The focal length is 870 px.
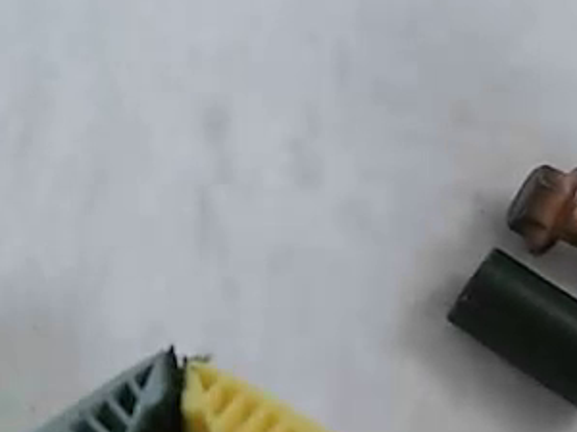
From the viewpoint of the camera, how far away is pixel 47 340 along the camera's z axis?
0.179 metres

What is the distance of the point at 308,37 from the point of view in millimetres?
212

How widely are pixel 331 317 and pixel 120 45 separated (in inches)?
3.38

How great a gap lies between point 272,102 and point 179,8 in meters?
0.037

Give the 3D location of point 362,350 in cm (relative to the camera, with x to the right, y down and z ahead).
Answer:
(1.5, 2.8, 17.9)

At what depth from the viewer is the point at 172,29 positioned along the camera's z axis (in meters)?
0.213

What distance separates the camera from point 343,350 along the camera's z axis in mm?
179

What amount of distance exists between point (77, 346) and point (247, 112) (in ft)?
0.218

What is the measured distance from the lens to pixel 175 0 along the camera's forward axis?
0.218 metres

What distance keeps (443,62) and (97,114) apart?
83mm

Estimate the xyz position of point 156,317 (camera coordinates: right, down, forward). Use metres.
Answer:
(-0.028, 0.021, 0.181)

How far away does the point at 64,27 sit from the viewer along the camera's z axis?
214 millimetres

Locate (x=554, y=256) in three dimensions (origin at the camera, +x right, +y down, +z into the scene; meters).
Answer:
(0.057, 0.009, 0.190)

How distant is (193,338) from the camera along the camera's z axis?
17.9 cm

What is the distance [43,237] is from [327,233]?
0.063m

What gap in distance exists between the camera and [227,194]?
0.635 feet

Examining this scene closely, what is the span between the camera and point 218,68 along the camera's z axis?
0.683ft
